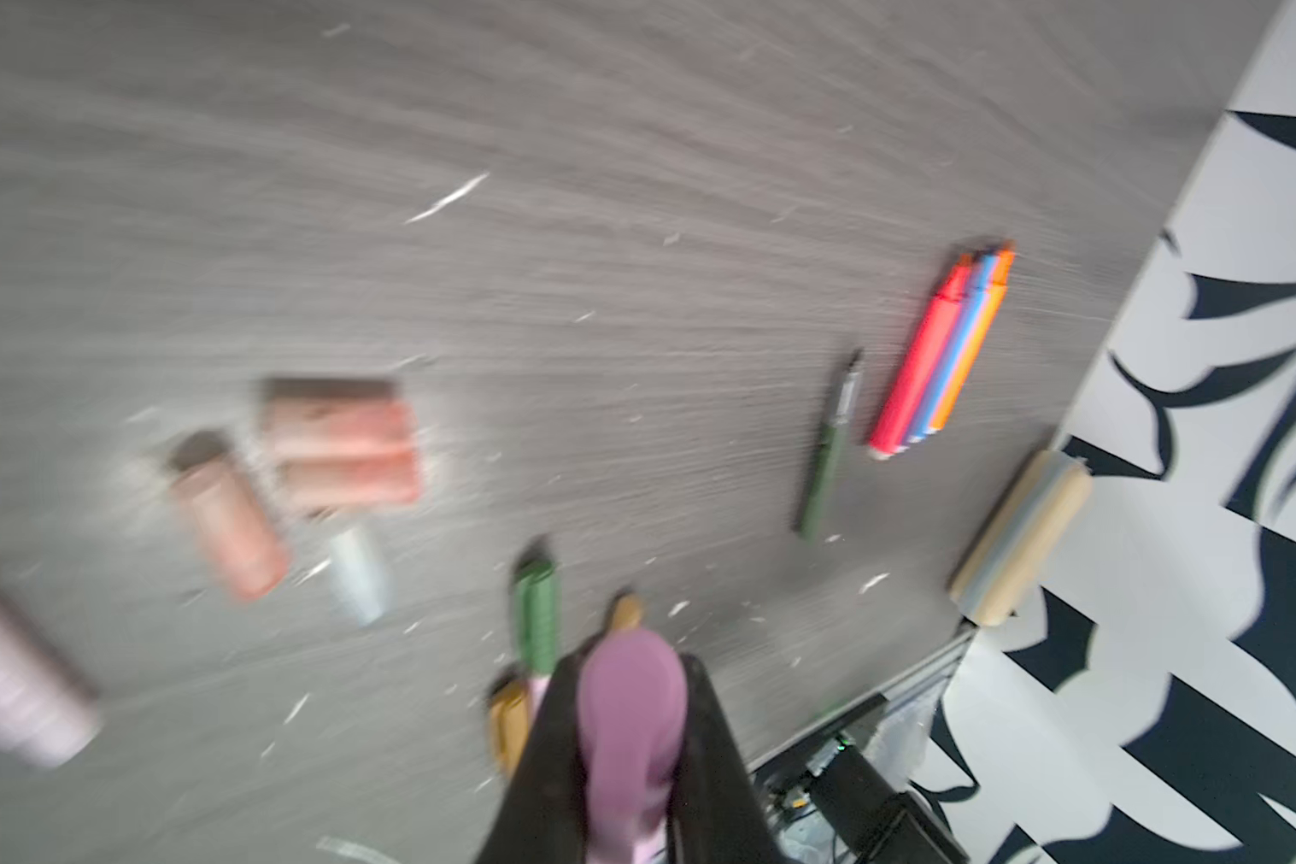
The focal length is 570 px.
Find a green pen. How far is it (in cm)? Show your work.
Position in the image: (834, 430)
Edges: (804, 538), (856, 350)
Size in the image = sqrt((856 - 804)^2 + (538 - 350)^2) = 195 px
Actual size ≈ 11.5 cm
Depth = focal length * actual size / size in the image = 570 * 11.5 / 195 = 33.6 cm
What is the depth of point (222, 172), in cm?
13.2
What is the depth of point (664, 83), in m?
0.187
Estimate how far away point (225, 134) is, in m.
0.130
